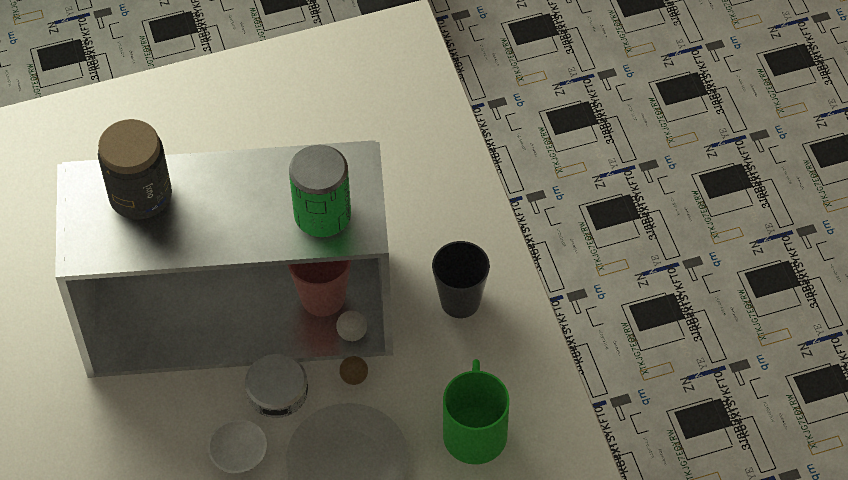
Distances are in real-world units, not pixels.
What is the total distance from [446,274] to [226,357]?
32.8cm

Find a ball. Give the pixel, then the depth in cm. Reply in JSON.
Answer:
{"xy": [351, 325], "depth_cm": 277.1}

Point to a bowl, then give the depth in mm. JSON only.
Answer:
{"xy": [237, 446], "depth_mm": 2728}

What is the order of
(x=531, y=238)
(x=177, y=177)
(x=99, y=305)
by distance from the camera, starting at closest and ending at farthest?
(x=177, y=177) < (x=99, y=305) < (x=531, y=238)

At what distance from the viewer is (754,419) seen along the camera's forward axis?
3784 millimetres

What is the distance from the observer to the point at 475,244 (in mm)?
2784

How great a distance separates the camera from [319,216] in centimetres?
253.9

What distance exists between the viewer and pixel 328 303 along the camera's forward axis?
9.146 ft

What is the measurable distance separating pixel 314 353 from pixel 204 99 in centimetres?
47.8

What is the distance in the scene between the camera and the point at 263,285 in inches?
112.34

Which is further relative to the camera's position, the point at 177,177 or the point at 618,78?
the point at 618,78

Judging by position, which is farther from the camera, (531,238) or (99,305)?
(531,238)

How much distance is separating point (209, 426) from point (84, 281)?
10.29 inches

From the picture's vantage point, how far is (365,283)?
2854mm

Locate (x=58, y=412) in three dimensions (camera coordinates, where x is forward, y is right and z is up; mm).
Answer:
(2762, -502, -237)

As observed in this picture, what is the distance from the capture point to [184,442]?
2.74 metres

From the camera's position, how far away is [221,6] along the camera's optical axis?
4314 millimetres

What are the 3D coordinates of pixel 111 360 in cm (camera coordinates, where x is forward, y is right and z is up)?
(279.2, -43.3, -16.7)

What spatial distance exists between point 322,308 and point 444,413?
26.0 centimetres
